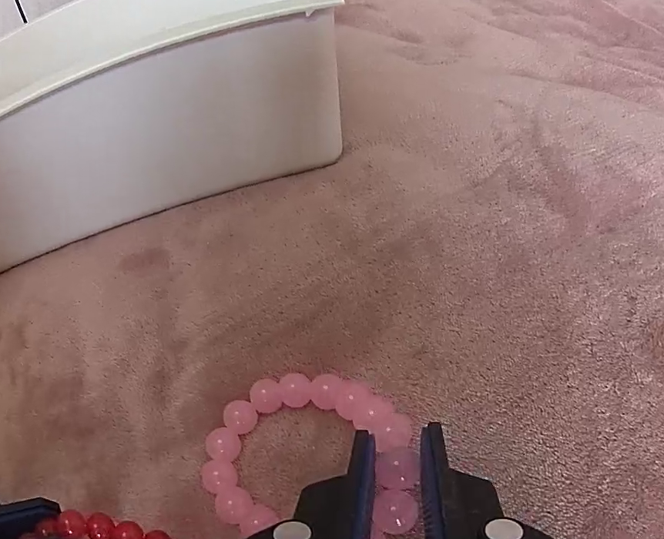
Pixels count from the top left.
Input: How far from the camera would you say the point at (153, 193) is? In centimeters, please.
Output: 23.9 cm.
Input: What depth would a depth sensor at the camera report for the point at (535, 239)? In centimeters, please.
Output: 19.2 cm.
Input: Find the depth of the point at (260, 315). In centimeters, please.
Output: 19.0 cm.
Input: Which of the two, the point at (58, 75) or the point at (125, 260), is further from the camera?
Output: The point at (125, 260).
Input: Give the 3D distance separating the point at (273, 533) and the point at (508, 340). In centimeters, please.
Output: 11.4 cm.
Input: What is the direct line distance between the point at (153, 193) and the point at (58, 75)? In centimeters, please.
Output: 8.7 cm.
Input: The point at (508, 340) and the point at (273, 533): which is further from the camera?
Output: The point at (508, 340).
